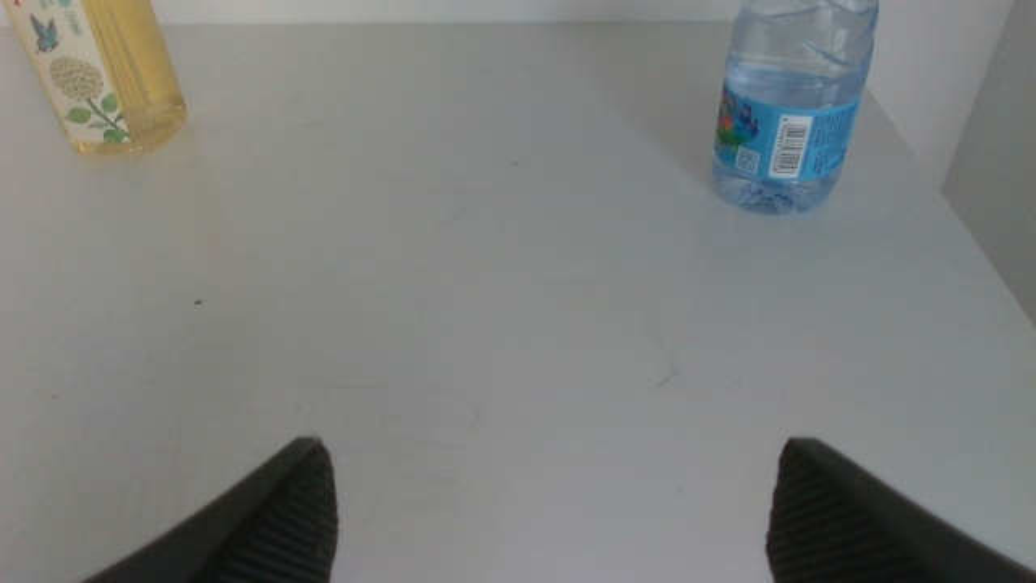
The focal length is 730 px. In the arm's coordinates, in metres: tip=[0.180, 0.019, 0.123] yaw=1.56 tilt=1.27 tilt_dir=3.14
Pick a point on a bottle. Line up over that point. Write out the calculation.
Bottle: at (803, 39)
Going straight down, the gripper lands: below the image
Offset right in the image ~ 0.113 m
Offset up in the image ~ 0.242 m
Image right, in the arm's axes = (cos(yaw), sin(yaw)) = (cos(1.56), sin(1.56)) = (0.011, 1.000)
Image up, in the arm's axes = (-sin(yaw), cos(yaw)) = (-1.000, 0.011)
Move = offset right * image right + offset up * image up = 0.113 * (0.011, 1.000) + 0.242 * (-1.000, 0.011) = (-0.241, 0.116) m
Goal = tip + move = (0.180, 0.019) + (-0.241, 0.116) = (-0.061, 0.135) m
Length of the move = sqrt((-0.241)**2 + 0.116**2) = 0.267 m
Lined up before the move (within 0.02 m)? 0.267 >= 0.02, so no
